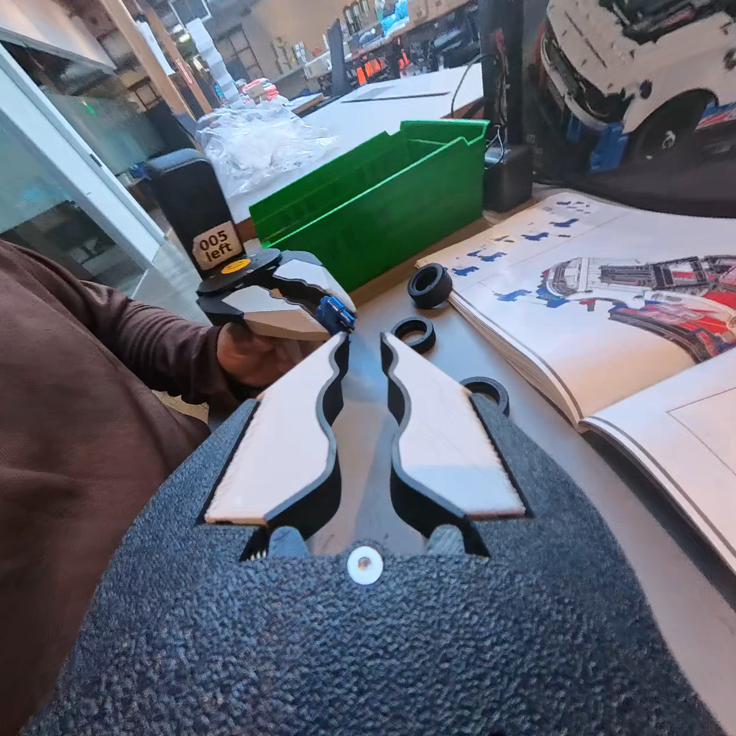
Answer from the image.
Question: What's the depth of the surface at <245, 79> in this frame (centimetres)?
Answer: approx. 483 centimeters

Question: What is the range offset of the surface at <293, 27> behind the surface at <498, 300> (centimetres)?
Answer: approx. 444 centimeters

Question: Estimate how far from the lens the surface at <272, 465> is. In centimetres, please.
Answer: approx. 7 centimeters

